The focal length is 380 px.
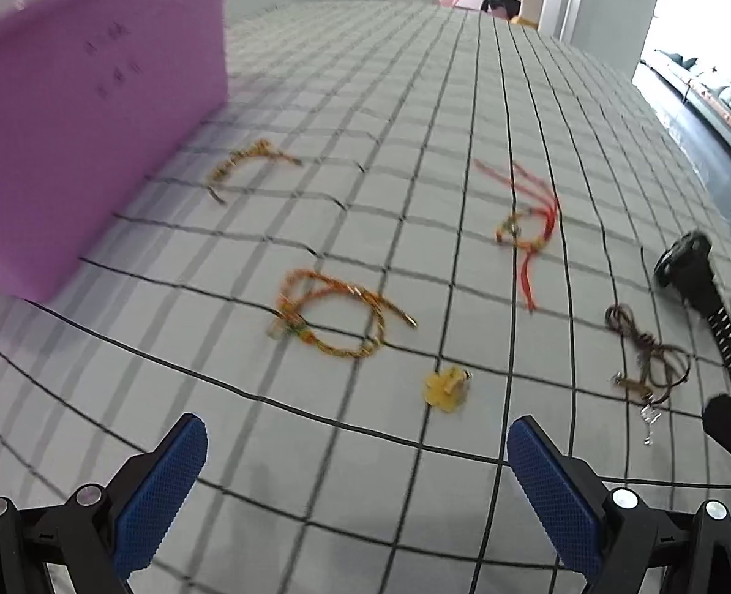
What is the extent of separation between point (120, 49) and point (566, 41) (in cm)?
224.3

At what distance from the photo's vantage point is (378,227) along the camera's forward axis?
0.777ft

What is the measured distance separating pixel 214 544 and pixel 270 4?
1034mm

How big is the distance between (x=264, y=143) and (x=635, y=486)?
34.6 cm

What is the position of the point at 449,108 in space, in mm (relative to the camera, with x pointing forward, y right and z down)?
(350, 87, -196)

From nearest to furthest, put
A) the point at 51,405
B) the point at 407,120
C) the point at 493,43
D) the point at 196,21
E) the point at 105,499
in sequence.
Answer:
the point at 105,499 → the point at 51,405 → the point at 196,21 → the point at 407,120 → the point at 493,43

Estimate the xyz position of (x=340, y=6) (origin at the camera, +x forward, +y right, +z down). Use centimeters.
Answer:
(72.2, -5.7, -71.8)

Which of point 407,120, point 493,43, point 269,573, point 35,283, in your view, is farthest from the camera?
point 493,43

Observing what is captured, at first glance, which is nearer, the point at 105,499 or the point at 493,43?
the point at 105,499

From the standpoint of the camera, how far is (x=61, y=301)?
19.5 cm

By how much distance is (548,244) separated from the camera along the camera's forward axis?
23.8cm

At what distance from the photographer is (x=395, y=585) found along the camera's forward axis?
12.0cm

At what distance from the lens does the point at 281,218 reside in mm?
240

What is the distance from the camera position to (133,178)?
24.6 centimetres

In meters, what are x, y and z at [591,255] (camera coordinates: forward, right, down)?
(0.235, 0.162, -0.031)

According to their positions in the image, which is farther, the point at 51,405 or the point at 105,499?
the point at 51,405

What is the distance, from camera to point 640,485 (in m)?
0.140

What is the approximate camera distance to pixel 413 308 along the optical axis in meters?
0.201

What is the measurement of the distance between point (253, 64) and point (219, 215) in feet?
1.101

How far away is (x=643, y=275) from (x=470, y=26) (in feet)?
2.333

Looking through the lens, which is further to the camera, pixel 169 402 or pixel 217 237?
pixel 217 237

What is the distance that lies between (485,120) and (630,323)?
0.815 feet

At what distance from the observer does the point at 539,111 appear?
378 mm
